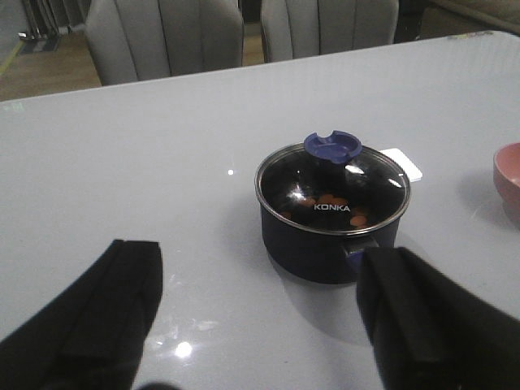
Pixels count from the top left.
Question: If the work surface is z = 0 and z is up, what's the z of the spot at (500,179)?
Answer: 5.3 centimeters

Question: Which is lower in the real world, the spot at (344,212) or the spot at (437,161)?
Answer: the spot at (437,161)

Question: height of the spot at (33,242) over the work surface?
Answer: 0.0 centimeters

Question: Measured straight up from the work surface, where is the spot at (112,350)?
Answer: 30.1 centimeters

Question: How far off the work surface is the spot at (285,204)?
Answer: 8.8 centimeters

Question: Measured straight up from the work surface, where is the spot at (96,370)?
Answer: 29.9 centimeters

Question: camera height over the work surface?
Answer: 36.7 centimeters

